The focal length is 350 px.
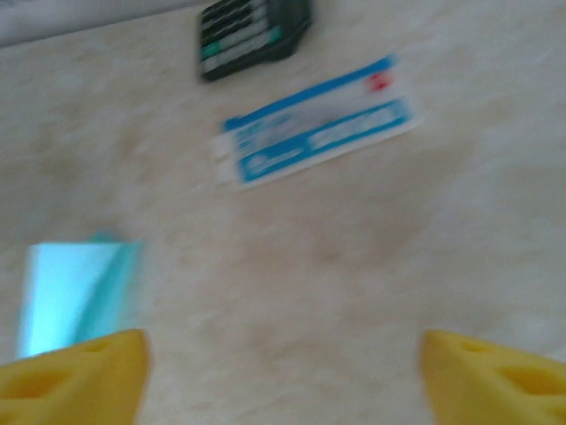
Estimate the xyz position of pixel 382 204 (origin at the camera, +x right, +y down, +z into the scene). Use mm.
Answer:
(80, -9, 282)

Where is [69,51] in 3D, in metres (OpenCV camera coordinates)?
(-0.310, -0.239, 0.499)

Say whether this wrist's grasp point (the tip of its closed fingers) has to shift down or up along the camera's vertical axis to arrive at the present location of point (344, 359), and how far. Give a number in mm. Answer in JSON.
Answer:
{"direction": "down", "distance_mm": 66}

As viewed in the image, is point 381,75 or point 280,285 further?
point 381,75

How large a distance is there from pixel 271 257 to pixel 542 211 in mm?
205

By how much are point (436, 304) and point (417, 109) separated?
169 millimetres

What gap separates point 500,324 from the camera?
8.94 inches

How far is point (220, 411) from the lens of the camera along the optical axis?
0.25 m

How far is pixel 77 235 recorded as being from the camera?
358 mm

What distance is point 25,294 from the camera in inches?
13.60

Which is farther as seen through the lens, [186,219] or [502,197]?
[186,219]

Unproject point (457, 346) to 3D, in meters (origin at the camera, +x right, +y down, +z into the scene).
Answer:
(0.040, 0.030, 0.078)

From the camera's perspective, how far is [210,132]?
36.3 cm

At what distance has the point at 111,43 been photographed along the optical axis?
477mm

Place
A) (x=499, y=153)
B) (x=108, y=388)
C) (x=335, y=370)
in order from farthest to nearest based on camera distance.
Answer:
(x=499, y=153) > (x=335, y=370) > (x=108, y=388)

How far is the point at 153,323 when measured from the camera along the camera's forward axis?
29.5 cm

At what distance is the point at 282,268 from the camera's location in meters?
0.28

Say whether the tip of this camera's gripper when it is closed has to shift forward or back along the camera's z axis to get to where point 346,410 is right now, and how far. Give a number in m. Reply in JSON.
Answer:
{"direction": "forward", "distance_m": 0.138}

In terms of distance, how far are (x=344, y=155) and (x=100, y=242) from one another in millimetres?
253

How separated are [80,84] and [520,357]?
21.40 inches

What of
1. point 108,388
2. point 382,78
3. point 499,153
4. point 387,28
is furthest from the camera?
point 387,28

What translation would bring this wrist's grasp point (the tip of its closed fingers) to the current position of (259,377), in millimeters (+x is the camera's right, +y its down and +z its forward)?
(-18, 83, 161)

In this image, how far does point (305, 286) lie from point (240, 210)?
9.3cm

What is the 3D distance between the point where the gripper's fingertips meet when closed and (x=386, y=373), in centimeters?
17.2

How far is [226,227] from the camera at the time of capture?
0.31m

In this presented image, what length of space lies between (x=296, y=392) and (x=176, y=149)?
26.0 centimetres

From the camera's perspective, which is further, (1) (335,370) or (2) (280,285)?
(2) (280,285)
